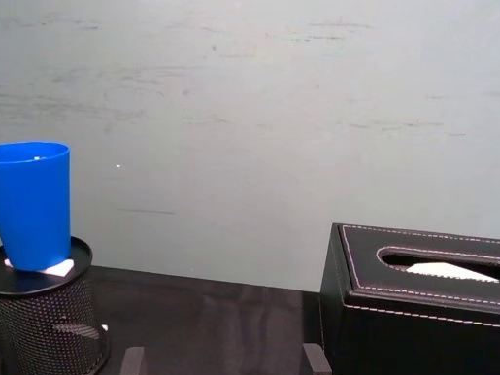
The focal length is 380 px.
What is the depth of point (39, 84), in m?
0.693
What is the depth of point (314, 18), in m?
0.576
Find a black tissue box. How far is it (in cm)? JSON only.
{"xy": [417, 322], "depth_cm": 25.6}
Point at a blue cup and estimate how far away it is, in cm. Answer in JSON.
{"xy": [28, 204], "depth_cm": 24.4}
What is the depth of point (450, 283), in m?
0.273
